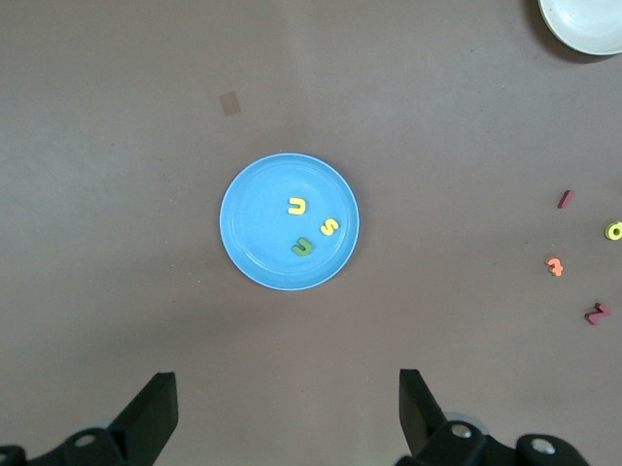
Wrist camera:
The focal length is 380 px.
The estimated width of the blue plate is 20 centimeters.
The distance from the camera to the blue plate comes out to 55 centimeters.
